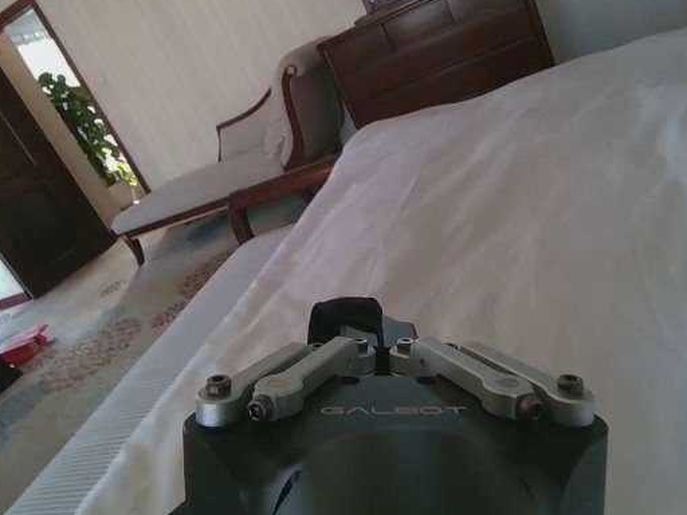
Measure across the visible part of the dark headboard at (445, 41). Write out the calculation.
Physical span ≈ 111.5 cm
Endpoints: (339, 85), (535, 5)
Apparent span = √((535 − 339)² + (85 − 5)²) = 212 px
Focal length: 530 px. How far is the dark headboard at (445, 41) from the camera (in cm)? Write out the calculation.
Depth = focal length × physical span / apparent span = 530 × 111.5 / 212 = 278.8 cm
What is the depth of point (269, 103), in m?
3.611
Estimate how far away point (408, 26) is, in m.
2.788
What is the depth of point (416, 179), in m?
0.968
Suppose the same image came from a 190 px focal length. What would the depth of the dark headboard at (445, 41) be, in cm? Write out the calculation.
Depth = focal length × physical span / apparent span = 190 × 111.5 / 212 = 99.9 cm
